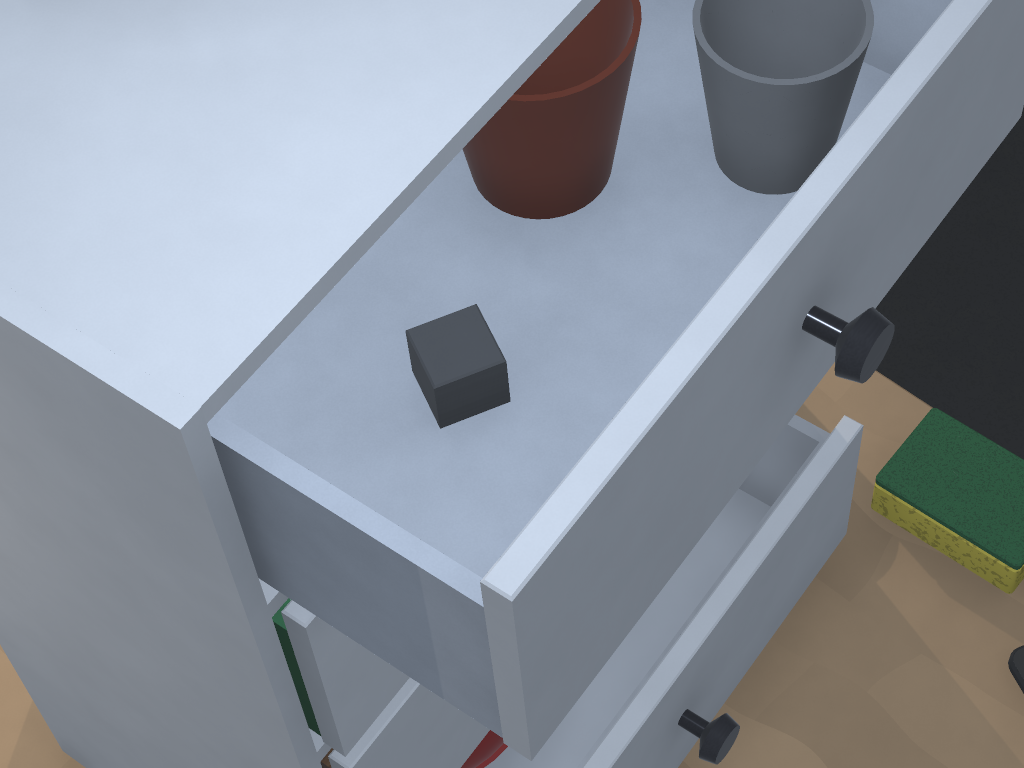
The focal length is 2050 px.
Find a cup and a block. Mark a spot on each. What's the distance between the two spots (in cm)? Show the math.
Cup: pixel (778, 114), depth ≈ 79.1 cm
Block: pixel (458, 365), depth ≈ 77.0 cm
Offset in the image plane ≈ 15.6 cm
Depth offset = 79.1 − 77.0 = 2.1 cm
Distance = √(offset in the image plane² + depth offset²) = √(15.6² + 2.1²) = 15.7 cm
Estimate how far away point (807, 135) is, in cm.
80.7
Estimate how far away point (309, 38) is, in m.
0.728
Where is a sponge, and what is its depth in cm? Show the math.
Location: (958, 497)
Opposite edges: (936, 548), (1000, 446)
Size in pixels = √((1000 − 936)² + (548 − 446)²) = 120 px
True size ≈ 7.1 cm
Depth = focal length × true size ÷ size in pixels = 2050 × 7.1 ÷ 120 = 121.3 cm
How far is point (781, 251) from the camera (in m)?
0.679
